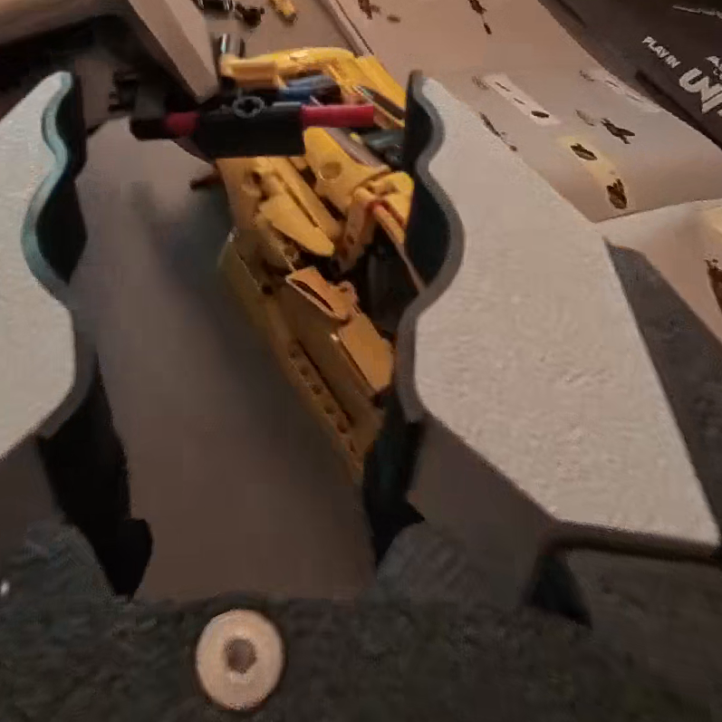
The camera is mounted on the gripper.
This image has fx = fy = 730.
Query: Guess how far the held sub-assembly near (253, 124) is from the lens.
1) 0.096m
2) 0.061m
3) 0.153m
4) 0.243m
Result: 3
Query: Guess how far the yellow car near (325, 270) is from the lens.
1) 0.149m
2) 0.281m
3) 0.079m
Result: 2
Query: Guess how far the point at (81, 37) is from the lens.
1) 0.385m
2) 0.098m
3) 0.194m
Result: 3
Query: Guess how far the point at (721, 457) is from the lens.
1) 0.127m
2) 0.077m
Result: 2
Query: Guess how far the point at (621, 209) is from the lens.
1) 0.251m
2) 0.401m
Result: 2
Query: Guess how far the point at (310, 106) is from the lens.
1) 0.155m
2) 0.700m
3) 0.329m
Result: 1
